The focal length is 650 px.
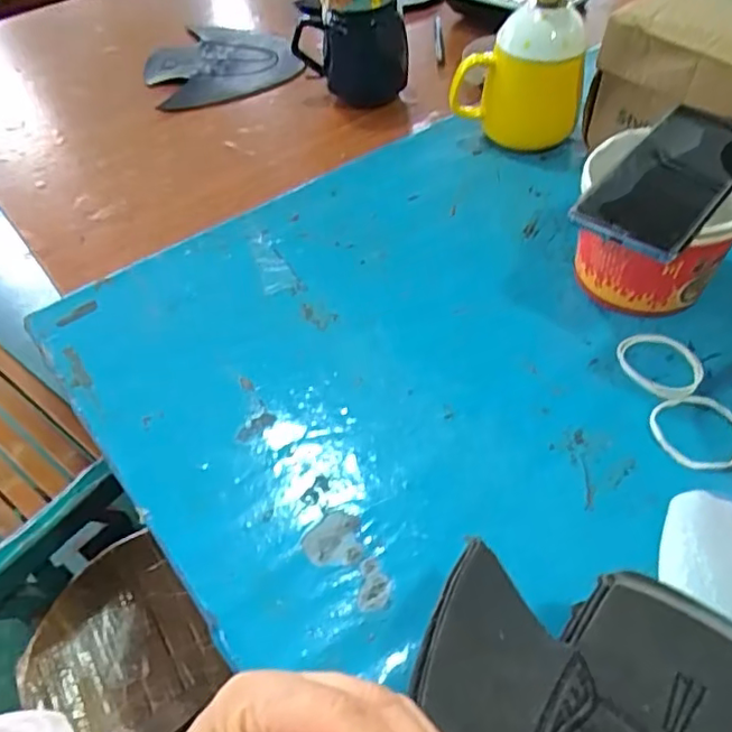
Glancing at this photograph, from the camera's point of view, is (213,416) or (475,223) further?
(475,223)

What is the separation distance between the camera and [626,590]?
290 millimetres

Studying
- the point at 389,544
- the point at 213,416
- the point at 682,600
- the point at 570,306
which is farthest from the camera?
the point at 570,306

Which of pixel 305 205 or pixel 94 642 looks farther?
pixel 94 642

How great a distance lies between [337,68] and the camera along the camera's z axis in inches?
28.76

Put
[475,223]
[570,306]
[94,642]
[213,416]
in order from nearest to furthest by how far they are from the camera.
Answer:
[213,416] < [570,306] < [475,223] < [94,642]

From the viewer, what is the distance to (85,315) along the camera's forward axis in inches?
20.17

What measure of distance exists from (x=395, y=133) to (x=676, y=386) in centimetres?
39.7

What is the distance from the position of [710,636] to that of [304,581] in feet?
0.68

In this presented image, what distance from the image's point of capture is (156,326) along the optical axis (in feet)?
1.64

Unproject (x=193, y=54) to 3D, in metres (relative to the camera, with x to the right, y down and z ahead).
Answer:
(-0.212, -0.382, 0.812)

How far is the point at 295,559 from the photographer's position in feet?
1.24

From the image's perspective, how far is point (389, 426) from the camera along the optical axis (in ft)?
1.43

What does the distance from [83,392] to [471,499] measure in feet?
0.92

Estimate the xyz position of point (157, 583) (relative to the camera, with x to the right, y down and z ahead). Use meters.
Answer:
(-0.252, 0.263, 0.776)

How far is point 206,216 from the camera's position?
0.65 meters

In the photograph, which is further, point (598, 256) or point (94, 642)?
point (94, 642)

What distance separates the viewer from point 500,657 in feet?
0.90

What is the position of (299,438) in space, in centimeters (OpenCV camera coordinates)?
(-4.4, 4.9, 43.1)

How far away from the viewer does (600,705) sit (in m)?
0.26

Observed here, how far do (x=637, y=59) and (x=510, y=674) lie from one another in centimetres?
49.5

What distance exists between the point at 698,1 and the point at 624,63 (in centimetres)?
7.2

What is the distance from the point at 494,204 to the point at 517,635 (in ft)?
1.34
